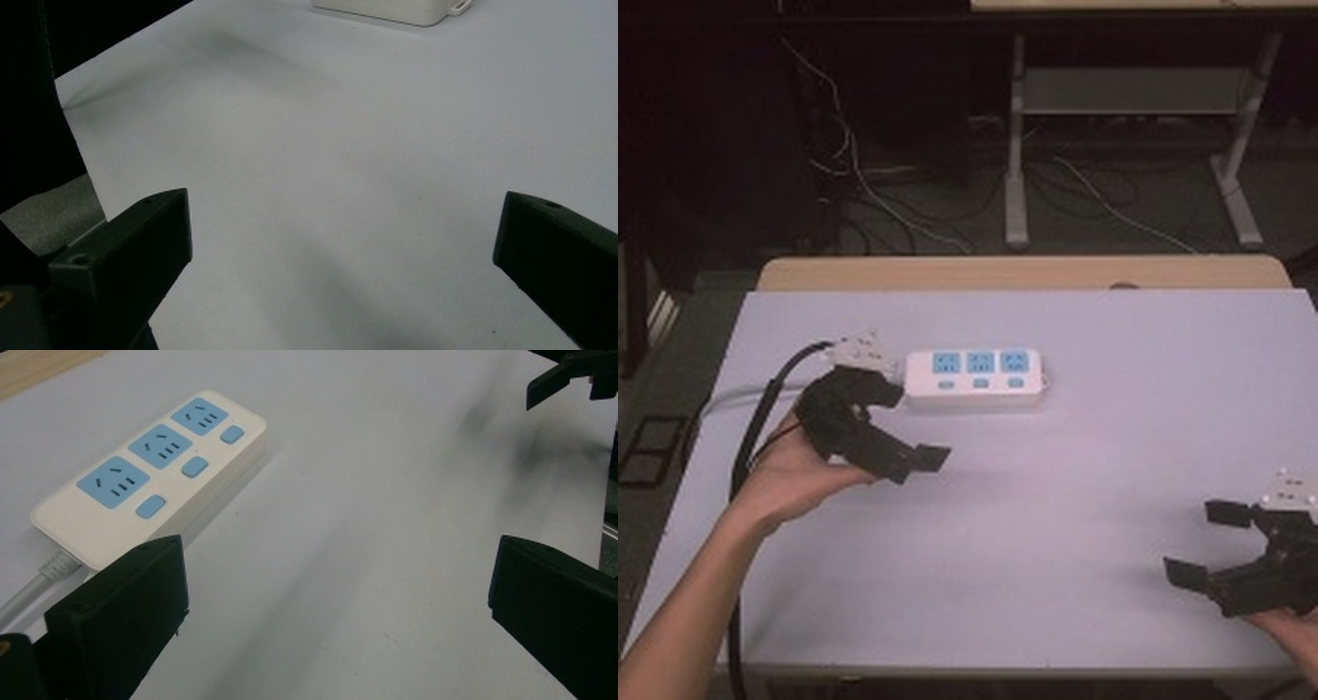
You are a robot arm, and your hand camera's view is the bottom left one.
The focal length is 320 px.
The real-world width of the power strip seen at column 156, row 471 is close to 7.8 cm.
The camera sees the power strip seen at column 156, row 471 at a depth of 22.1 cm.
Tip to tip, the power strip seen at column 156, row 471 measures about 16.5 cm.
